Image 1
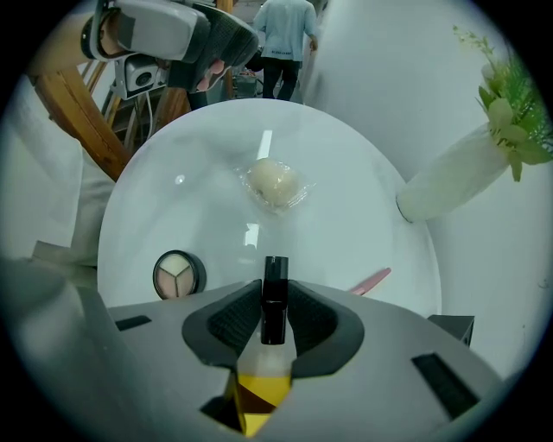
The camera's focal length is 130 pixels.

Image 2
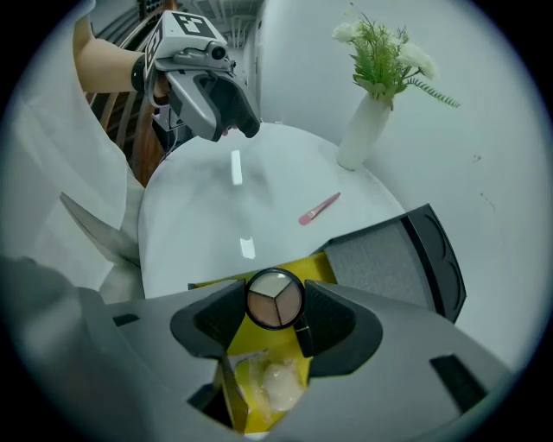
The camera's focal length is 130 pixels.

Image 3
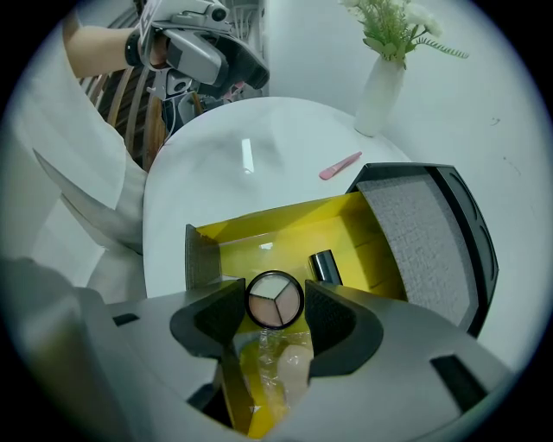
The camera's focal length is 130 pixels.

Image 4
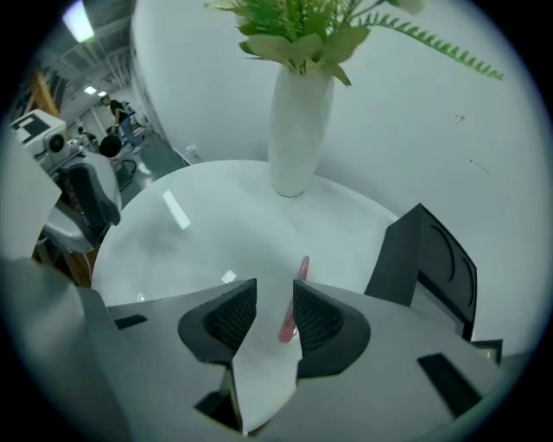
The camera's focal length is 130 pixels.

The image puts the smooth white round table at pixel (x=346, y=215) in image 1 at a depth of 6.0 inches.
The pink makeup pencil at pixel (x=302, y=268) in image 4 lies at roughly 6.3 inches from the camera.
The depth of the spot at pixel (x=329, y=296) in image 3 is 2.4 inches.
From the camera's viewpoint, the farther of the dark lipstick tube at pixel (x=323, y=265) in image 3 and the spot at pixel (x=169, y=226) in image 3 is the spot at pixel (x=169, y=226) in image 3.
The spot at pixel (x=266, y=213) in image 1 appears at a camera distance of 5.6 inches.
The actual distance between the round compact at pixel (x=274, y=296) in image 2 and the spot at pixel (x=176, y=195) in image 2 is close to 10.0 inches.
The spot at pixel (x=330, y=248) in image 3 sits 5.1 inches from the camera.
